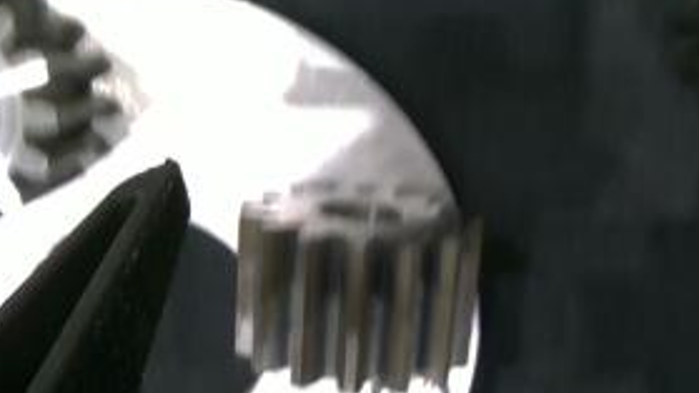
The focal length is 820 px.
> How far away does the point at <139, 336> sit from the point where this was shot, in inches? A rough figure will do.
It's 4 inches away.
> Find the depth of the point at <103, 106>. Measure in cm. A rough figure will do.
Estimated at 16 centimeters.
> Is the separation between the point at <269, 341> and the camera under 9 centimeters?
no
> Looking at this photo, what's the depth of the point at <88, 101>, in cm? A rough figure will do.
That's 15 centimeters.
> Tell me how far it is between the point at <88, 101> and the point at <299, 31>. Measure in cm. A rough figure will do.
About 4 centimeters.
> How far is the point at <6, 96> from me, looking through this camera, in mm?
Somewhere near 132 millimeters.
